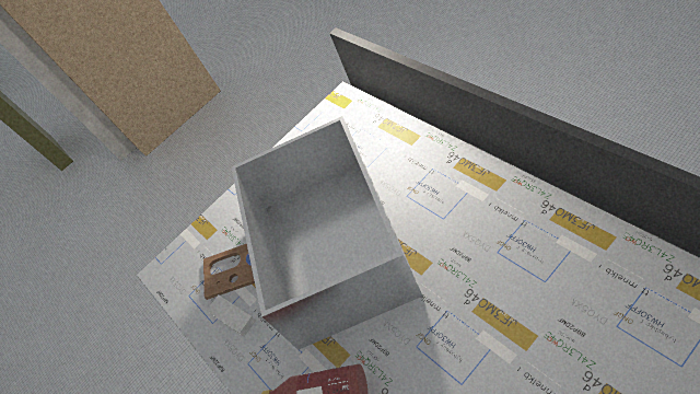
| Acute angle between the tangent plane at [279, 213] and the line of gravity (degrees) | 90 |
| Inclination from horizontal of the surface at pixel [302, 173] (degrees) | 90 |
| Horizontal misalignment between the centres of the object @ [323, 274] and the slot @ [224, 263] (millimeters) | 230 |
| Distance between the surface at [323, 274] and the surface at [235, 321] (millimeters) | 180 |
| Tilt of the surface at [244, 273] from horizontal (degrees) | 0 |
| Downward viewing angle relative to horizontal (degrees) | 50 |
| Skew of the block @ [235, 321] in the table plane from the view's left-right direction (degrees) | 35 |
